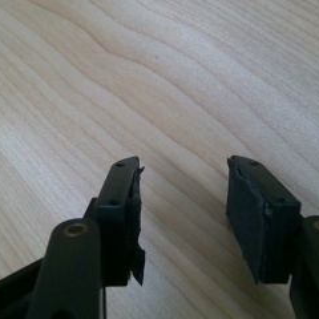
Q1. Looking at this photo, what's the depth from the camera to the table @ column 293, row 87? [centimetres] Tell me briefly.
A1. The camera is 11.9 centimeters from the table @ column 293, row 87.

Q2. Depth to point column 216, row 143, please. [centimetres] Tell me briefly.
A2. I'd estimate 12.1 centimeters.

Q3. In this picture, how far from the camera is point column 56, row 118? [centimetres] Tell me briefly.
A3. Its depth is about 13.5 centimeters.

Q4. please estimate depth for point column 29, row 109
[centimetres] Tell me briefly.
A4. Roughly 13.8 centimeters.

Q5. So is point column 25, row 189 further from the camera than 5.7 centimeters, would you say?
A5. yes

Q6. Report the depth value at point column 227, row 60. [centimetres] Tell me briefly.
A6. Somewhere near 12.6 centimeters.

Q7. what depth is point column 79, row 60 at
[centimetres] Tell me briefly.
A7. The camera is 13.8 centimeters from point column 79, row 60.

